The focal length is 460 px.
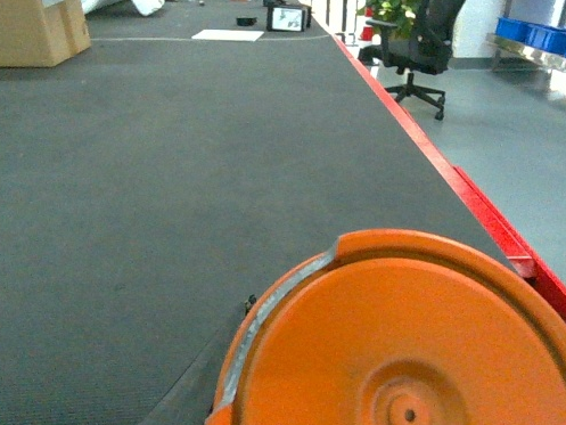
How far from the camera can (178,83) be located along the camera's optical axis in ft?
3.416

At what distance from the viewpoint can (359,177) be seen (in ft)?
2.126

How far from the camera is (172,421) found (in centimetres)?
7.1

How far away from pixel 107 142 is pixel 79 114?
171mm

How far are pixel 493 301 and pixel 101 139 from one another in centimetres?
78.5

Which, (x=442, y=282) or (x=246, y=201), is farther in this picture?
(x=246, y=201)

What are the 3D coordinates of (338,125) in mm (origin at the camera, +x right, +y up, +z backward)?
(101, 157, -830)

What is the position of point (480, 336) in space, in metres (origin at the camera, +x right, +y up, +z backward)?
(0.031, -0.019, -0.070)

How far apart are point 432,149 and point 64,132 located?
0.616m

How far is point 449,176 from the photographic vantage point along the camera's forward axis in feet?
2.139

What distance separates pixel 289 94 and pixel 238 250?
1.878 ft

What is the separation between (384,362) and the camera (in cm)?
7.4

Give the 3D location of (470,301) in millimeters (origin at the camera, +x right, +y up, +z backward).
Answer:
(29, -14, -70)

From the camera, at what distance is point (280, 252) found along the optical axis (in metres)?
0.491

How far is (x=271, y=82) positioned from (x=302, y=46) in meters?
0.405

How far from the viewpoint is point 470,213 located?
1.828 feet

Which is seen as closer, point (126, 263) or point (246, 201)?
point (126, 263)

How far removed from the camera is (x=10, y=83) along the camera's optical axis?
3.410 ft

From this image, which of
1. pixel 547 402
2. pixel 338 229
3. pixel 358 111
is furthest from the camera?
pixel 358 111

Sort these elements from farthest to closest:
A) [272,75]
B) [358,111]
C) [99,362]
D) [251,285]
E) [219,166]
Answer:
[272,75]
[358,111]
[219,166]
[251,285]
[99,362]

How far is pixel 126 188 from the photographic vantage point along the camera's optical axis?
616 mm

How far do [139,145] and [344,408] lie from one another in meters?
0.726

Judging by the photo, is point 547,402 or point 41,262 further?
point 41,262
